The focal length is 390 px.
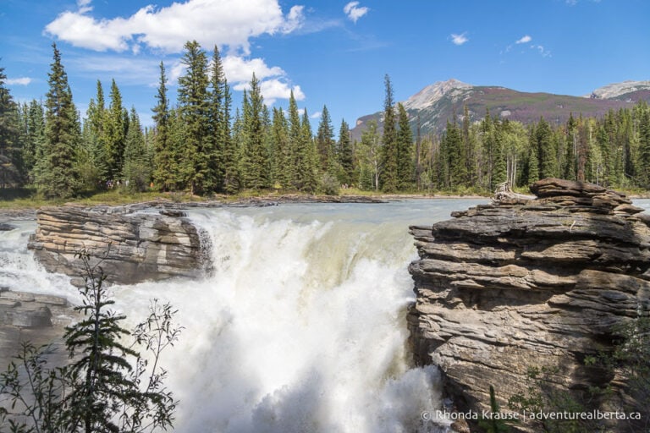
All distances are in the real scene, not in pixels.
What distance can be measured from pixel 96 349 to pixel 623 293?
8.82 metres

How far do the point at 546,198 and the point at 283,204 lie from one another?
1100 inches

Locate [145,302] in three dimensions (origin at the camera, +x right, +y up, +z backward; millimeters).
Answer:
(-7170, -3441, -15570)

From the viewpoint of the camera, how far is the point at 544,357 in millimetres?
7879

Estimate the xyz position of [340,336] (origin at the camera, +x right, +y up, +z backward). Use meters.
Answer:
(0.47, -3.63, -11.77)

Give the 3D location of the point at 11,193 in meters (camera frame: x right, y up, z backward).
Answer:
(-29.85, 2.22, -37.00)

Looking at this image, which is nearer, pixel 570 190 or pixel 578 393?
pixel 578 393

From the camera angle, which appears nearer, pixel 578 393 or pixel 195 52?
pixel 578 393

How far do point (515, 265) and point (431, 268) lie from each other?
1.90 m

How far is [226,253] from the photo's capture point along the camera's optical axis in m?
17.9

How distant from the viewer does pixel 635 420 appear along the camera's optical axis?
661 cm

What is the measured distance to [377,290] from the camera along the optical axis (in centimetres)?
1213

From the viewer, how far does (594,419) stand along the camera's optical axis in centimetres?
674

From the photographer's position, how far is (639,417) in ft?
21.6

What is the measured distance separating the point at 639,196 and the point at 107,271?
5433cm

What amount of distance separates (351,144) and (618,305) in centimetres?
7437

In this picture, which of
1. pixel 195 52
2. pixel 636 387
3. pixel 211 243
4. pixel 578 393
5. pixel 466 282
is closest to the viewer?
pixel 636 387

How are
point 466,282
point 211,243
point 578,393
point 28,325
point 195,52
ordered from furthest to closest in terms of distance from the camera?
point 195,52 → point 211,243 → point 28,325 → point 466,282 → point 578,393

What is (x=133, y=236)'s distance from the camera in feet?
59.5

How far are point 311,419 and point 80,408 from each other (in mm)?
7398

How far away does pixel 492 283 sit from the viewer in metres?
8.81

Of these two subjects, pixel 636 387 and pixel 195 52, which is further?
pixel 195 52

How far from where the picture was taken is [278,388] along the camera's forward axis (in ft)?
35.8
